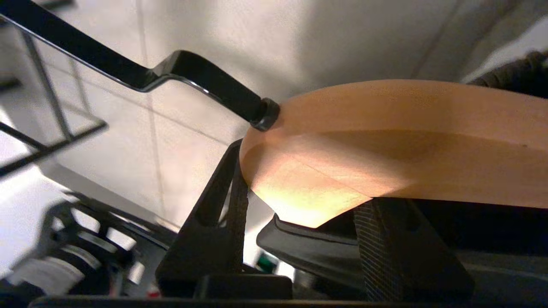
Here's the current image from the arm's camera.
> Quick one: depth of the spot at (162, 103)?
88.6cm
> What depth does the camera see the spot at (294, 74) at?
64.0cm
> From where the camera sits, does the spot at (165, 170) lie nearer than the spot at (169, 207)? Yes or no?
Yes
